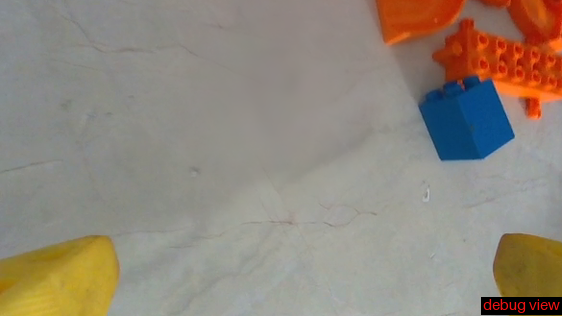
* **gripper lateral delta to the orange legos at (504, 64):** Right by 128 millimeters.
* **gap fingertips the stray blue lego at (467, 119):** 147 millimeters.
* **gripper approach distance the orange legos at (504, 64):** 158 millimeters.
